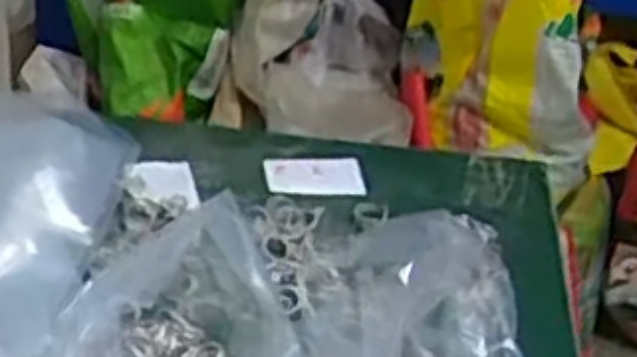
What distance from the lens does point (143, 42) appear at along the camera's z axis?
180.0cm

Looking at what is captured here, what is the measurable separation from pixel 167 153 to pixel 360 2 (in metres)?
1.05

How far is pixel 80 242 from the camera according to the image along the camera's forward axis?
732 mm

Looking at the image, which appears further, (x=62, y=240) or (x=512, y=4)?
(x=512, y=4)

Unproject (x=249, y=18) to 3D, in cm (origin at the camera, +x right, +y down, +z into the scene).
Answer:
(-10.4, -24.0, 167.0)

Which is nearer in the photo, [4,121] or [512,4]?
[4,121]

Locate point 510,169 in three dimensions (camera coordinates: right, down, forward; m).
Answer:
(0.157, -0.007, 0.923)

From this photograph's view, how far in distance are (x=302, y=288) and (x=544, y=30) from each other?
1023 millimetres

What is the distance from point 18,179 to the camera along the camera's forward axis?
0.77 m

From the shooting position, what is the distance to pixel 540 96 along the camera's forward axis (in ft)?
5.60

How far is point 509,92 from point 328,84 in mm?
368

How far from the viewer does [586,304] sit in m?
1.91

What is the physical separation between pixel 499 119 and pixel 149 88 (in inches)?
22.25

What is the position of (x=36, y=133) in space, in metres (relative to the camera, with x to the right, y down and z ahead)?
(-0.198, -0.031, 0.775)

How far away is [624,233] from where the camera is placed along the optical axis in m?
1.88

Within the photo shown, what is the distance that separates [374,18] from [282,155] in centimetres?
103.1

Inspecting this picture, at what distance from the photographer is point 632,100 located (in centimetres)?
199.2

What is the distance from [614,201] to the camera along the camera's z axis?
197.5 centimetres

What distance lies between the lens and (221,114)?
182.8 cm

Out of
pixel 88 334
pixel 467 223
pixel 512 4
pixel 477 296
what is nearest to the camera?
pixel 88 334

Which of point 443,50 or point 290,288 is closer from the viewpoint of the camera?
point 290,288

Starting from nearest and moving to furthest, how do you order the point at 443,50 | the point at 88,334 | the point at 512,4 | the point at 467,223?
1. the point at 88,334
2. the point at 467,223
3. the point at 512,4
4. the point at 443,50

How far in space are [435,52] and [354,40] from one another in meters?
0.16
